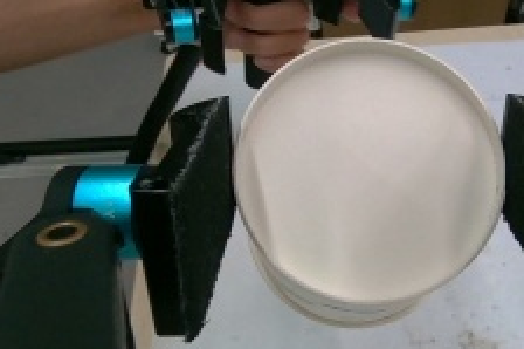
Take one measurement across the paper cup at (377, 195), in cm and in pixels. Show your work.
Physical size ≈ 5.4 cm
Edges: (284, 69), (443, 284)
Size in pixels = √((443 − 284)² + (284 − 69)²) = 267 px
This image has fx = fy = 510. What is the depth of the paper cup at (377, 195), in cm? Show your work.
Distance = focal length × physical size / size in pixels = 510 × 5.4 / 267 = 10.3 cm
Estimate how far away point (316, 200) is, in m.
0.103
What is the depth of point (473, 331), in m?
0.285
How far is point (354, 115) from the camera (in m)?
0.106
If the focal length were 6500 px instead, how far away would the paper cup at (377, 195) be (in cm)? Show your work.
Distance = focal length × physical size / size in pixels = 6500 × 5.4 / 267 = 131.5 cm
